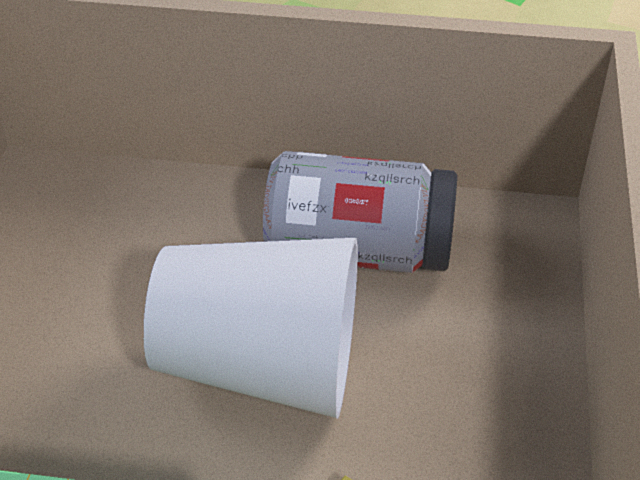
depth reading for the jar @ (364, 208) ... 23 inches
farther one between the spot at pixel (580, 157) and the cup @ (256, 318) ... The spot at pixel (580, 157)
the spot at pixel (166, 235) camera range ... 26 inches
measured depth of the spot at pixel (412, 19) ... 24 inches
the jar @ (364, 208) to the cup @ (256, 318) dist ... 5 inches
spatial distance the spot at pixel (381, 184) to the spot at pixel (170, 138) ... 7 inches
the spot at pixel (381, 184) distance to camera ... 23 inches
